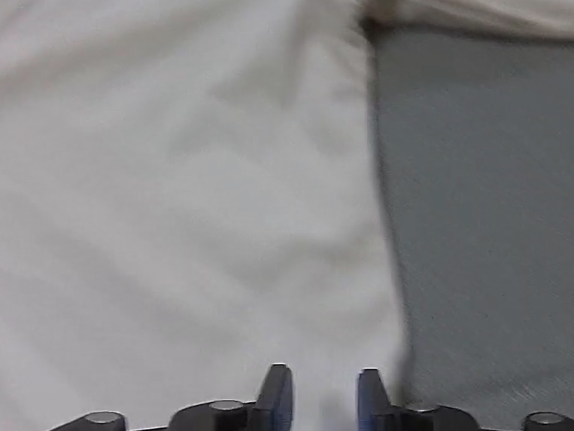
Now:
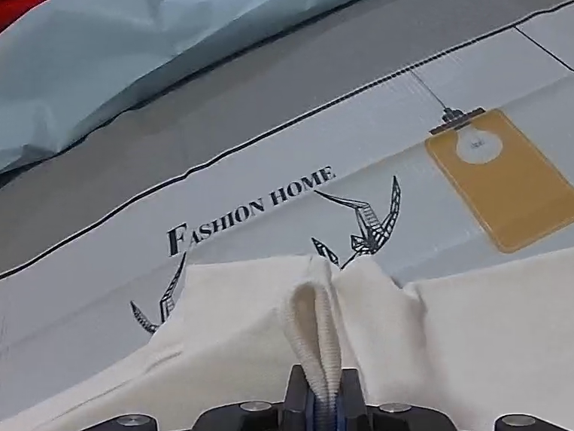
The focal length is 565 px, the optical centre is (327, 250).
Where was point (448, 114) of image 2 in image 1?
out of view
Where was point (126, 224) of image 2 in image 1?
out of view
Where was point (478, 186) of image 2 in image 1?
out of view
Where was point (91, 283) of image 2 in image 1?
out of view
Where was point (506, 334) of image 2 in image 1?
out of view
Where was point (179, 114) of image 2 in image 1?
out of view
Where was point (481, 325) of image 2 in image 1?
out of view
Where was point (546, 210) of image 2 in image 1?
out of view
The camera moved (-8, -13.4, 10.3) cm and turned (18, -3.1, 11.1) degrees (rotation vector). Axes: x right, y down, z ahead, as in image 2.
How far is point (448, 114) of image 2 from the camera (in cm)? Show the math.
Match in image 1: out of view, so can't triangulate
Depth by eye ≈ 37.2 cm
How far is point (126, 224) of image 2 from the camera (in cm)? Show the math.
Match in image 1: out of view, so can't triangulate
Depth by eye ≈ 42.0 cm
